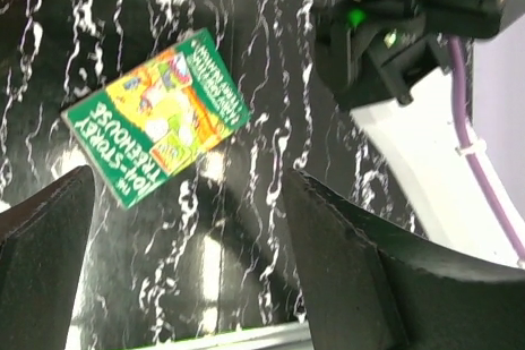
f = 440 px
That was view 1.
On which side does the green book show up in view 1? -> Left.
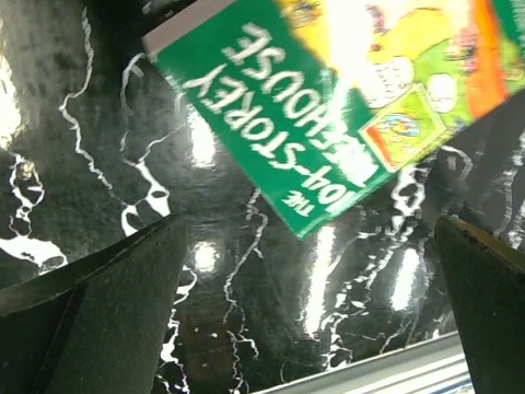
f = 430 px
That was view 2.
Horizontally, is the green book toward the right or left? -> Right.
